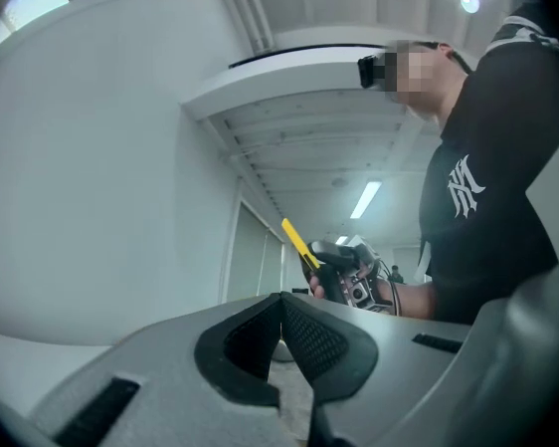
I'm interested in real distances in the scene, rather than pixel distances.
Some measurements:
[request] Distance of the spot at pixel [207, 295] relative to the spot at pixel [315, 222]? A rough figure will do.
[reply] It comes to 327 centimetres.
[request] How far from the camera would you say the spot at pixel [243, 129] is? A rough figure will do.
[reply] The spot at pixel [243, 129] sits about 158 centimetres away.
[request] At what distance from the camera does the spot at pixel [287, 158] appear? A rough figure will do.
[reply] The camera is 202 centimetres from the spot at pixel [287, 158].
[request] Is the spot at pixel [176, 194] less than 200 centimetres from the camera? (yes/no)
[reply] Yes.
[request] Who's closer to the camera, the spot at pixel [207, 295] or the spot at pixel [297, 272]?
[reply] That's the spot at pixel [207, 295].
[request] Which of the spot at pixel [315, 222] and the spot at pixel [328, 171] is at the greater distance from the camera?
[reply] The spot at pixel [315, 222] sits farther back.
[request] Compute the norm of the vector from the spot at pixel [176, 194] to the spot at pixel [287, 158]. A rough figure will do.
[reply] Approximately 153 centimetres.
